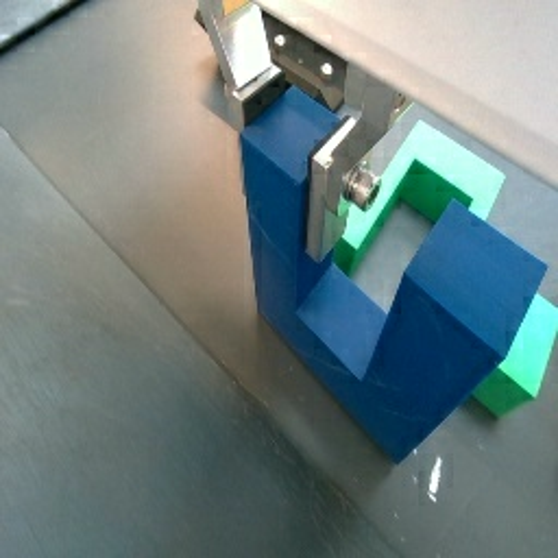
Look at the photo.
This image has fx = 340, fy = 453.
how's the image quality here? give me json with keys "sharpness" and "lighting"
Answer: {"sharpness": "a bit soft and low-res", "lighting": "bright enough to see things clearly"}
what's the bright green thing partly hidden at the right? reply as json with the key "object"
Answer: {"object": "a blocky green piece with an opening in it"}
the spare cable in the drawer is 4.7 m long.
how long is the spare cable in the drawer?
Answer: The spare cable is 4.7 m long.
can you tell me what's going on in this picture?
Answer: A metal gripper has its jaws around one arm of a blue u-shaped block, with a green blocky piece behind it on a grey metallic surface.
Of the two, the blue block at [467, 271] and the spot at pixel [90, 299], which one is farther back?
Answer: spot at pixel [90, 299]
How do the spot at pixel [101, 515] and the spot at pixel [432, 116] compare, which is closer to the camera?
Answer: spot at pixel [101, 515]
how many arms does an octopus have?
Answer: eight arms
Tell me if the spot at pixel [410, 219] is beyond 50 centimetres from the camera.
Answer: no
